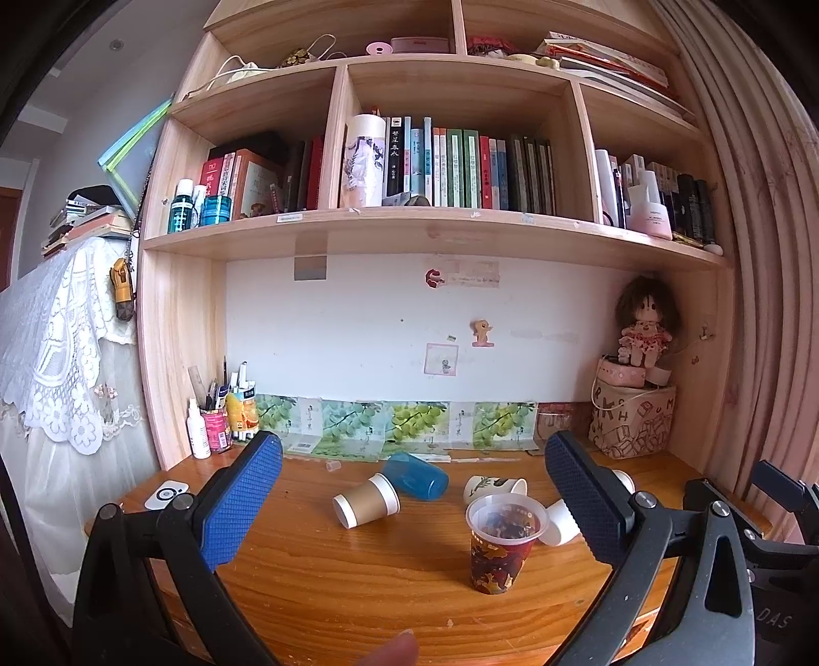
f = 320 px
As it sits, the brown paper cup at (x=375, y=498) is 67 mm tall.
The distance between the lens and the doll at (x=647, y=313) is 579 mm.
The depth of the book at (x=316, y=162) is 511 mm.
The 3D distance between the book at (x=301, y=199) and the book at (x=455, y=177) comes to 291 mm.
